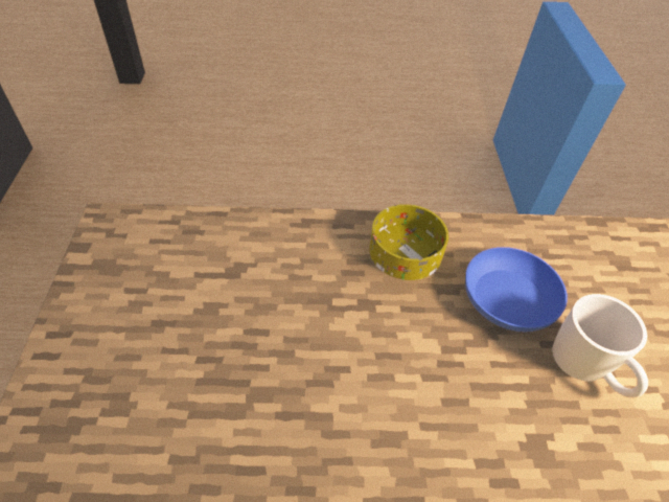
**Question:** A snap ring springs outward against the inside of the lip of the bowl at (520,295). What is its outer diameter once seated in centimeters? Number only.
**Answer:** 12.6

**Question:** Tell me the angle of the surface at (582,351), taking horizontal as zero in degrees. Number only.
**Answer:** 87

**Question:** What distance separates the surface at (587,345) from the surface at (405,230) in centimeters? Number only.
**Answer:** 29.4

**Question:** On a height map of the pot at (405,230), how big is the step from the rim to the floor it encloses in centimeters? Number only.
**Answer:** 4.1

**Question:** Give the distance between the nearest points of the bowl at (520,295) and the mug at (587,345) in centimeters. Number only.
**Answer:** 0.8

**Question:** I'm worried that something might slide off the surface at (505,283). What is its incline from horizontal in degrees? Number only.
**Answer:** 0

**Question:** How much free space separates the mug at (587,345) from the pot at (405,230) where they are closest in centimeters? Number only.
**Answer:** 17.0

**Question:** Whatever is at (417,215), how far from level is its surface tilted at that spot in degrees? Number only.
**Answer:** 90

